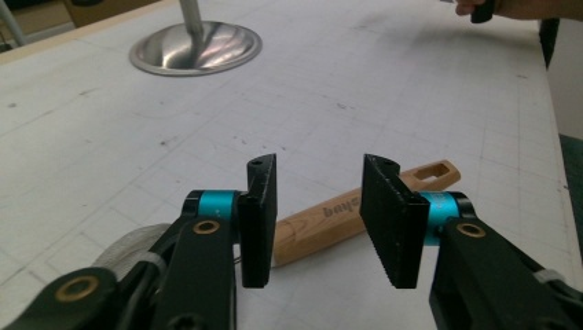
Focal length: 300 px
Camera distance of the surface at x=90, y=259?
The camera is 15.6 cm from the surface at x=90, y=259.
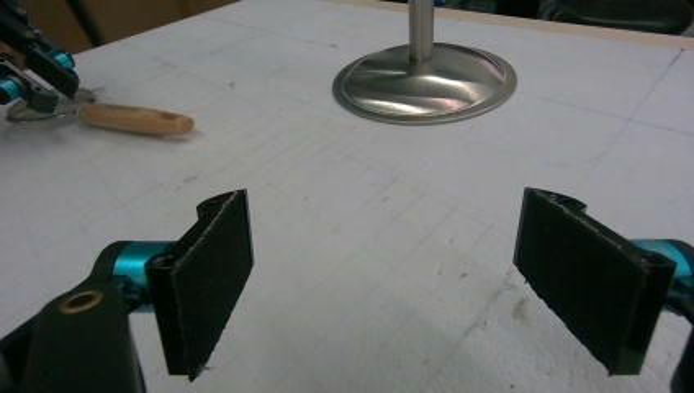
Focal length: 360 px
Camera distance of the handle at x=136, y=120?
The camera is 27.0 cm from the handle at x=136, y=120.
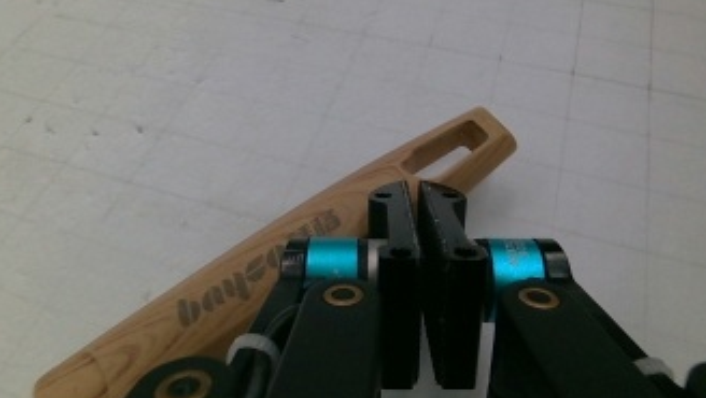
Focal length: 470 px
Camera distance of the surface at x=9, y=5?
The camera is 19.2 cm from the surface at x=9, y=5.
